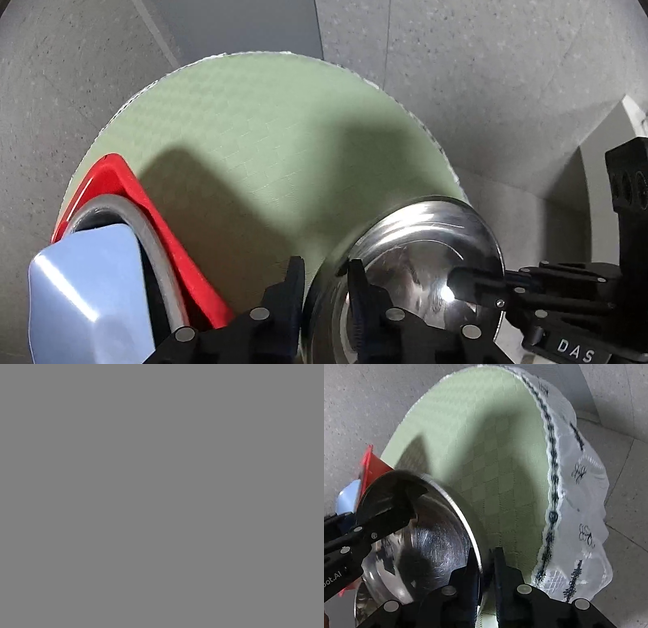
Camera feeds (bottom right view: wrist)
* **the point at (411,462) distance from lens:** 11.7 inches.
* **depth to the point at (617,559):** 27.9 inches.
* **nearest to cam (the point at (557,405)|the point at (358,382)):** The point at (557,405).
